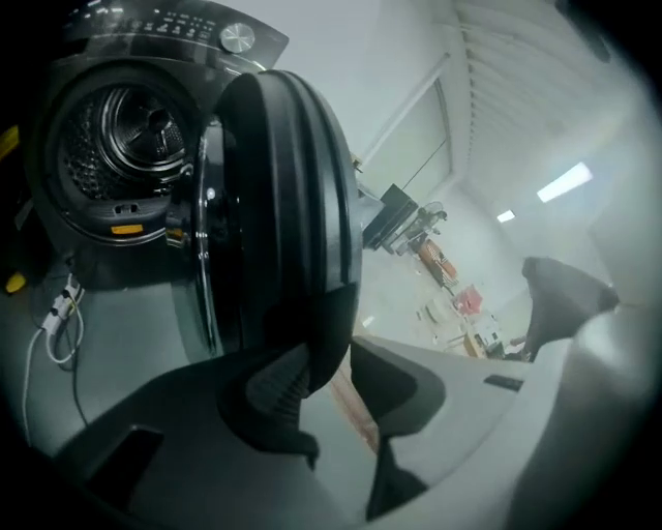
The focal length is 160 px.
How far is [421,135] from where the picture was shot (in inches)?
70.71

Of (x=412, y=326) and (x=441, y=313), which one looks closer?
(x=412, y=326)

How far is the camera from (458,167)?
3.08 meters

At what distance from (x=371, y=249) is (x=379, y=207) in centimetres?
138.2

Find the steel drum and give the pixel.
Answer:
(129, 129)

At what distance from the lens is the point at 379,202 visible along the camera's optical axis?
1422 millimetres

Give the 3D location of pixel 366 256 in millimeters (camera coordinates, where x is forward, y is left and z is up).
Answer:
(2626, -630, 93)

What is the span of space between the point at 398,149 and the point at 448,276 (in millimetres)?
4444

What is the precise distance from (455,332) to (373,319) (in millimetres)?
2910

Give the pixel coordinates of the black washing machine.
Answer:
(125, 63)

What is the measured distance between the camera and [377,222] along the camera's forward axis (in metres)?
2.29

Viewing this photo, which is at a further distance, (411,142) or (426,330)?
(426,330)

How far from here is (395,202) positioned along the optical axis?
2.07m

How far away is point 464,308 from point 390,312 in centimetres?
374.3

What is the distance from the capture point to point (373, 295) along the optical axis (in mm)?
2052

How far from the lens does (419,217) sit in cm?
285.1

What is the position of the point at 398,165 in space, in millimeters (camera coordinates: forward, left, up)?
(2206, -1134, 1594)

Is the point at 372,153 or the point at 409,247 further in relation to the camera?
the point at 409,247

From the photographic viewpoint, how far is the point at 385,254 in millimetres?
3191
